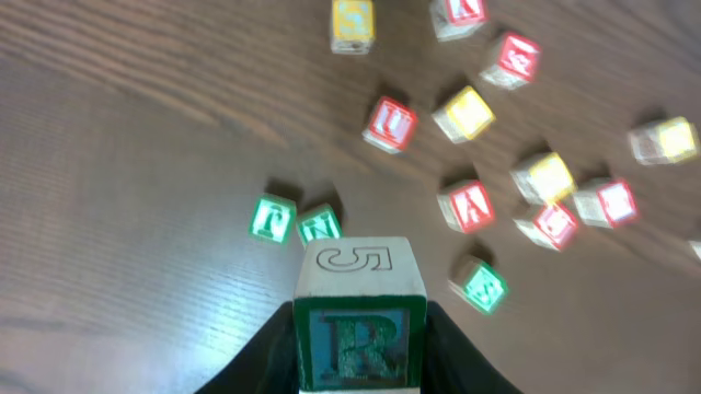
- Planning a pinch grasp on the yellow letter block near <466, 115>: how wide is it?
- 3.7 cm
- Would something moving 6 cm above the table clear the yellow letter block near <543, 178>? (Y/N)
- Y
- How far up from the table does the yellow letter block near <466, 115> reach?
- 3.1 cm
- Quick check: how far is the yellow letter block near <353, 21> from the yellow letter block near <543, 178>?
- 19.9 cm
